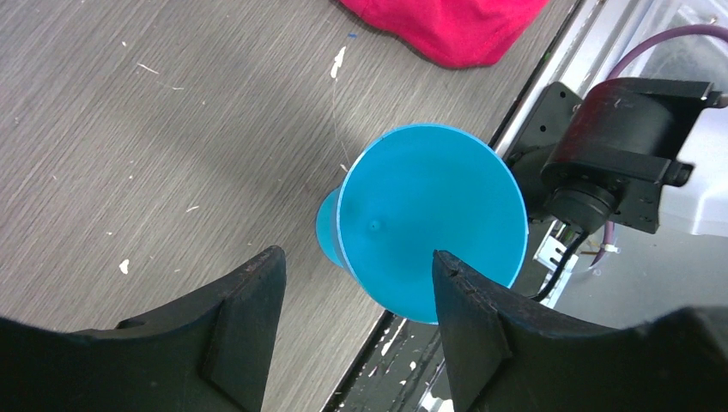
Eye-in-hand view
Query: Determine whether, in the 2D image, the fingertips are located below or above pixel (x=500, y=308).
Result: above
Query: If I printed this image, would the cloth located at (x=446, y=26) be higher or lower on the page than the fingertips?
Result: higher
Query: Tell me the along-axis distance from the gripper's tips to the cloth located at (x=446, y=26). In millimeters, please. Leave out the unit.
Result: 230
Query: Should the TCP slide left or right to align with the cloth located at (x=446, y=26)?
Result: right
